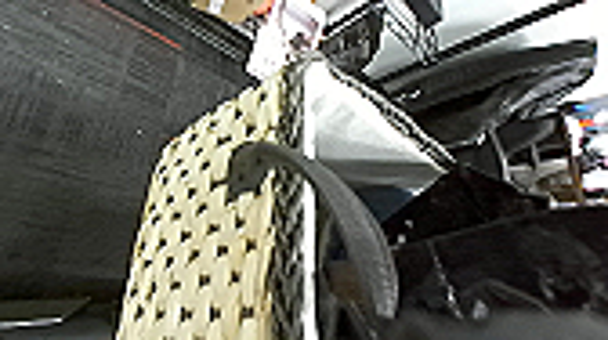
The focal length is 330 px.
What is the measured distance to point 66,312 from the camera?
0.513m

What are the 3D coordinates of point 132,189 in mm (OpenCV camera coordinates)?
(-435, 28, 839)

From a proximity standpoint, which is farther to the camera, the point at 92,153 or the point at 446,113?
the point at 446,113

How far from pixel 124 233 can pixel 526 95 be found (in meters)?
1.238

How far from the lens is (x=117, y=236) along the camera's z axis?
79.9cm

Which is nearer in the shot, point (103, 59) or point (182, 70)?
point (103, 59)

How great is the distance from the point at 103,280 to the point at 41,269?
12.4cm

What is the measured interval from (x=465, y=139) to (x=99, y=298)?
3.807ft

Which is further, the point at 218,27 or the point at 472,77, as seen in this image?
the point at 472,77

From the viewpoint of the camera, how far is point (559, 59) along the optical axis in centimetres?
99.0

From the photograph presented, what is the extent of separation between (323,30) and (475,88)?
0.522m

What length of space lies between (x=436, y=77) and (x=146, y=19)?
954 mm

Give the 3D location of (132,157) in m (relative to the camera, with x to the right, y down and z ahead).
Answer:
(-0.441, -0.057, 0.851)

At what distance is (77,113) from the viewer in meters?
0.776

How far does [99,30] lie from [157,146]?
32.9 cm

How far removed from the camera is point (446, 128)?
1121mm

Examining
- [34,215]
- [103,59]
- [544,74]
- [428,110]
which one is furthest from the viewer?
[428,110]

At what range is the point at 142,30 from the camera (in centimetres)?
92.9

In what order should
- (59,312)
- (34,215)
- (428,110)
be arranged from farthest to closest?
(428,110)
(34,215)
(59,312)

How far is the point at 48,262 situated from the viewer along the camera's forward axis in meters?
0.693

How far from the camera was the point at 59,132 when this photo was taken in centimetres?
74.3

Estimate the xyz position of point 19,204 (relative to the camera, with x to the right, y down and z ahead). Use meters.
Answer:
(-0.586, 0.053, 0.674)

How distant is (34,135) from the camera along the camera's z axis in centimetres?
70.9
